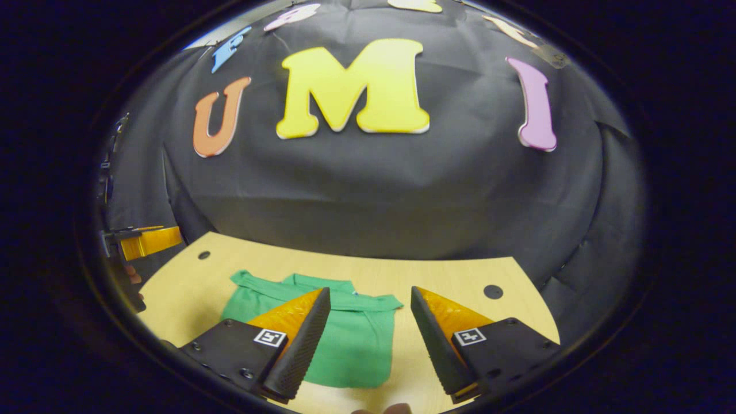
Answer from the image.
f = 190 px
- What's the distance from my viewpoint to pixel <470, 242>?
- The depth is 449 mm.
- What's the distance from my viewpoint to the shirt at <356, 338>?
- The depth is 247 mm.
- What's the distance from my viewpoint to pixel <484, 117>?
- The depth is 297 mm.
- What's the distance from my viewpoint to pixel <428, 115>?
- The depth is 324 mm.
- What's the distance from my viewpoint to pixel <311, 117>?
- The depth is 358 mm.
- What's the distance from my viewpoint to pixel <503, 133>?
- The depth is 302 mm.
